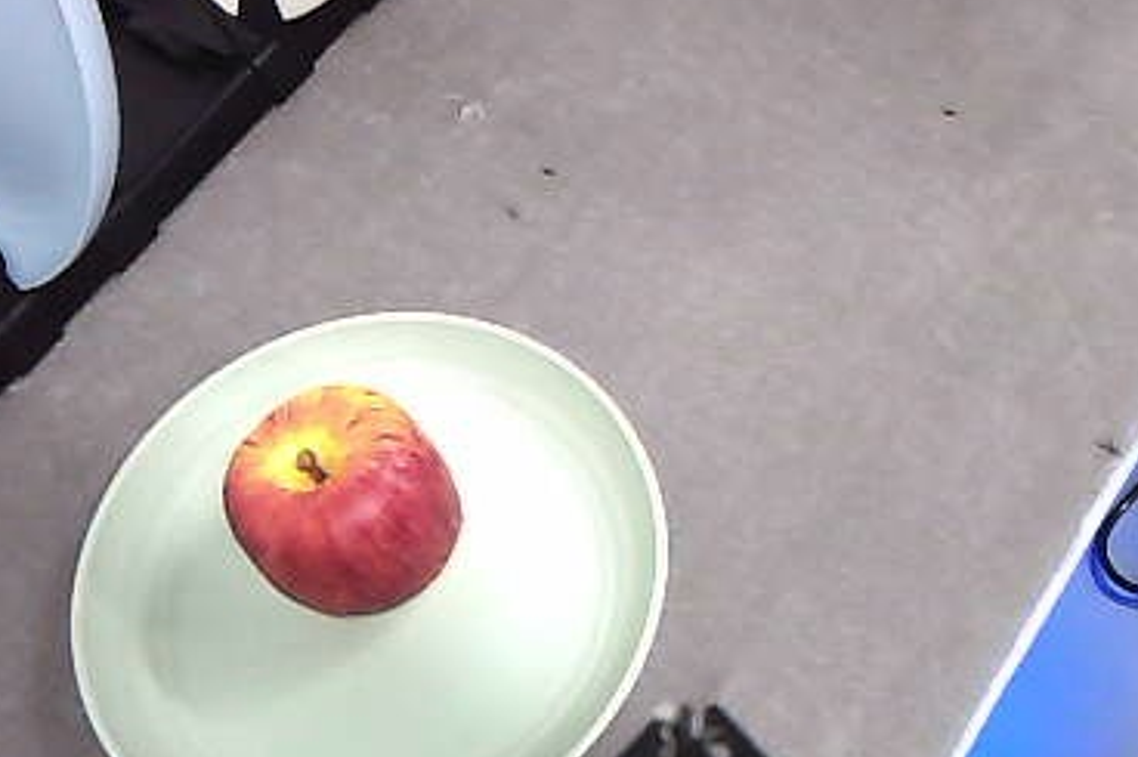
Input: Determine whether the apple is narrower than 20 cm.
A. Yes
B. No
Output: A
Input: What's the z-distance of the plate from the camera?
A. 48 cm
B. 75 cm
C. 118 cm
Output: A
